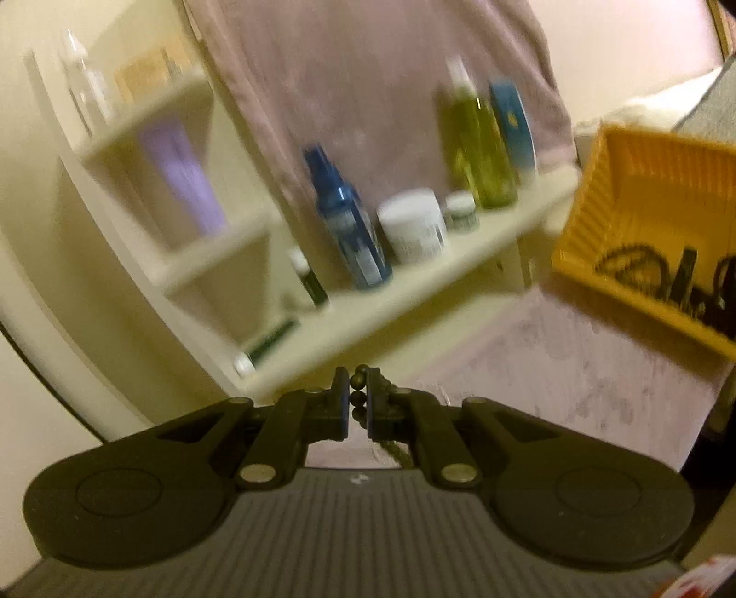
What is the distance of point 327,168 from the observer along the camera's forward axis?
28.3 centimetres

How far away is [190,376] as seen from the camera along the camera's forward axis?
1.185 ft

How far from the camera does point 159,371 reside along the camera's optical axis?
0.34 meters

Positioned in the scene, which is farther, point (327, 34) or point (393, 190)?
point (393, 190)

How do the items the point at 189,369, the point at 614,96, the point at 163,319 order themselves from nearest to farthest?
the point at 163,319 → the point at 189,369 → the point at 614,96

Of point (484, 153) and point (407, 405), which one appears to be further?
point (484, 153)

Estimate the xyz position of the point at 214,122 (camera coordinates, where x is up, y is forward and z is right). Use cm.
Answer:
(16.0, 27.2, -13.7)

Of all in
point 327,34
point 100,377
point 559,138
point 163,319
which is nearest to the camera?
point 163,319

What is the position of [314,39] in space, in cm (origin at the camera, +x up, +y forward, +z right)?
(23.9, 25.7, -4.3)

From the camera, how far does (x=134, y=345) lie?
1.054 feet

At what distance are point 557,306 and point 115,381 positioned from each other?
1.679ft

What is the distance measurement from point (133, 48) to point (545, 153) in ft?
1.66

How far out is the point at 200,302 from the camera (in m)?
0.31

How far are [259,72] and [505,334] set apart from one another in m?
0.35

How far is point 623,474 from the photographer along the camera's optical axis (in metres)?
0.05

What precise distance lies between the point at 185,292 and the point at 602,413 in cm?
37.4

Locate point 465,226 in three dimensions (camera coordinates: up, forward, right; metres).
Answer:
(0.071, 0.352, 0.113)

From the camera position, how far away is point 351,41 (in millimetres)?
269

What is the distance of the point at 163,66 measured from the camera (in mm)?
183

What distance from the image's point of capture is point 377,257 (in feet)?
1.05

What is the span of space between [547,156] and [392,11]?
27.7cm

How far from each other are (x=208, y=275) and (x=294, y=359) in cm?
12.6

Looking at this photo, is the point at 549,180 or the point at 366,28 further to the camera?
the point at 549,180
